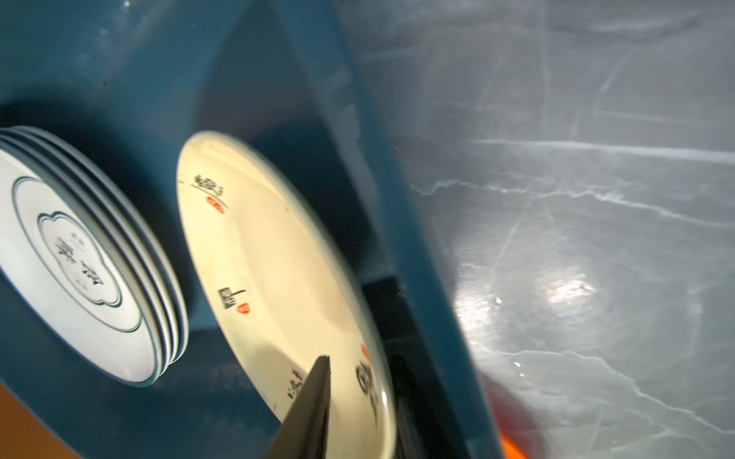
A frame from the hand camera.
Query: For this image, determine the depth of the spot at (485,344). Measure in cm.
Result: Roughly 13.8 centimetres from the viewpoint.
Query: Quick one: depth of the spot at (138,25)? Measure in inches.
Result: Around 4.7 inches.
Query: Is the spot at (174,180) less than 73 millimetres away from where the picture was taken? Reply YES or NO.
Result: NO
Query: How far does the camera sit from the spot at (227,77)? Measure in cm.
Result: Maybe 11.9 centimetres.
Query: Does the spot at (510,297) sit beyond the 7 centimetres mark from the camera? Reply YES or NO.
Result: YES
